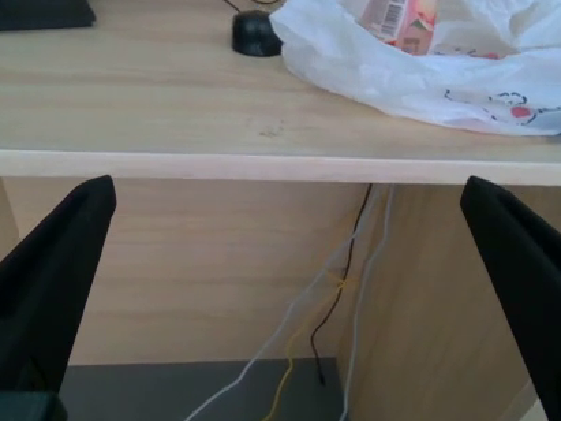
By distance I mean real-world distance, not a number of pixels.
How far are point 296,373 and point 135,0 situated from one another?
954mm

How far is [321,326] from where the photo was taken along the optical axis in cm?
113.4

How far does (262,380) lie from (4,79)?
0.99m

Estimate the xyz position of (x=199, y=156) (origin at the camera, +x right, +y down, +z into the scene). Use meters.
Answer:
(-0.049, -0.033, 0.273)

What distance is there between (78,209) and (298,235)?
0.84 metres

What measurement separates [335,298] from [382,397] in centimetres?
23.9

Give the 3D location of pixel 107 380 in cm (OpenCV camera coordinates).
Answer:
(-44.0, 43.3, 111.8)

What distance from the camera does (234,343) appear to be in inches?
45.97

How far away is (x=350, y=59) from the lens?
302mm

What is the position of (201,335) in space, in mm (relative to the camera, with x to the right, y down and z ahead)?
(-202, 319, 1134)

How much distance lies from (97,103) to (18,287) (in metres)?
0.26

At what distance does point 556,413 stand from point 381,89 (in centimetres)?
22.0

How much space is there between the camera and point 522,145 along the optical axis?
32.7 centimetres

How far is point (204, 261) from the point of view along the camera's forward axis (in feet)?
3.18

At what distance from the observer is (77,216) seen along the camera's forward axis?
0.346 ft

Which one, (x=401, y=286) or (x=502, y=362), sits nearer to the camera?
(x=502, y=362)

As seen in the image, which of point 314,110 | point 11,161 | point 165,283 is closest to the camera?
point 11,161

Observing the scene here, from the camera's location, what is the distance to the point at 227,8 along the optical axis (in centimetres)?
56.1

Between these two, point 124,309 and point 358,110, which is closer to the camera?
point 358,110

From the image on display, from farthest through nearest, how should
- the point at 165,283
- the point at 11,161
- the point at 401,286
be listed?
the point at 165,283 > the point at 401,286 > the point at 11,161

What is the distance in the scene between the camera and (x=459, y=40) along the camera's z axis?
1.459 feet

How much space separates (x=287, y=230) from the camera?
0.93m

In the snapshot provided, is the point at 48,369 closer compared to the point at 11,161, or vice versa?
the point at 48,369
